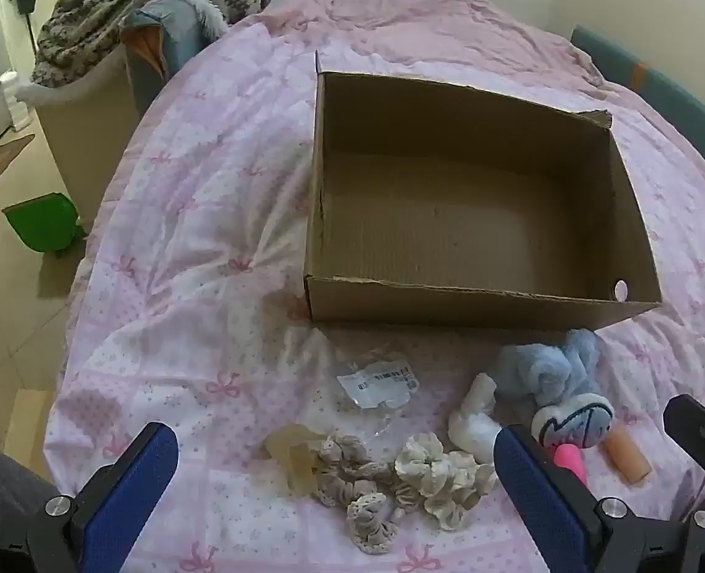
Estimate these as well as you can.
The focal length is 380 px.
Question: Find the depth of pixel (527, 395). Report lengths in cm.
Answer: It's roughly 23.3 centimetres from the lens.

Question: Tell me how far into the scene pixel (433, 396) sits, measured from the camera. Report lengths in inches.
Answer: I'd estimate 10.3 inches.

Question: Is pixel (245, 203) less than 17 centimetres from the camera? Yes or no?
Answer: no

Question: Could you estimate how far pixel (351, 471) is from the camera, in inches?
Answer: The depth is 8.3 inches.

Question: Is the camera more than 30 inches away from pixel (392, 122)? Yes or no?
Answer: no

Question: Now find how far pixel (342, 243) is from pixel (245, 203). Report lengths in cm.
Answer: Looks like 11.7 centimetres.

